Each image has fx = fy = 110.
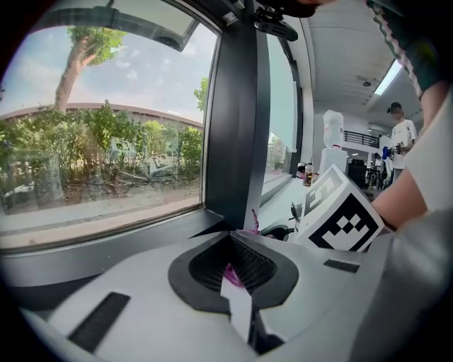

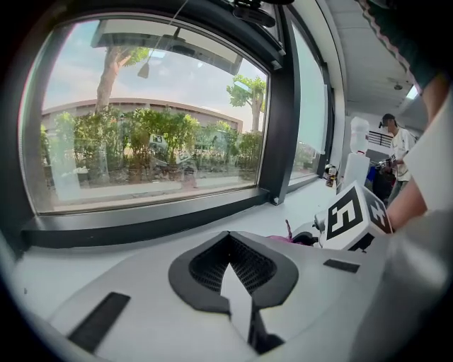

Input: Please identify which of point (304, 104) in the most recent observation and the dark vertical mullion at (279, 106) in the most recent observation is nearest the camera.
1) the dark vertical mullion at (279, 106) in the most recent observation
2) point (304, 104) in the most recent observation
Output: 1
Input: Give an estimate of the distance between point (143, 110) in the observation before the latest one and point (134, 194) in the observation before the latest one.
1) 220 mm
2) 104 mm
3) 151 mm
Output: 3
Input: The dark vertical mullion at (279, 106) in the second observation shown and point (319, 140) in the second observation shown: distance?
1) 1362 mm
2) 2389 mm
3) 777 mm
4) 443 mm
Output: 1
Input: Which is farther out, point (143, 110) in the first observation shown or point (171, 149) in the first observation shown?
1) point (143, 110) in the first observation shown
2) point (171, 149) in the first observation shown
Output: 2
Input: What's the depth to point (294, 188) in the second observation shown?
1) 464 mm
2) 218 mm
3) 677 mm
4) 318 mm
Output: 3
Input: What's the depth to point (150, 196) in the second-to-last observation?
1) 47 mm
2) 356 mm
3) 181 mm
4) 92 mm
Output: 3
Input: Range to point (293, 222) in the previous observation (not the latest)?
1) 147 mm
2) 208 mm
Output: 1
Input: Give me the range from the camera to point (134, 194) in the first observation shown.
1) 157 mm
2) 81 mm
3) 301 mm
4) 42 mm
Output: 1
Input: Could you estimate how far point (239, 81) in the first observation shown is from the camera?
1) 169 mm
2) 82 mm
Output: 1
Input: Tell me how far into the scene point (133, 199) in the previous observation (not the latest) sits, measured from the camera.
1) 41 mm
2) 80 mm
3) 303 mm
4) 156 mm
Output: 4
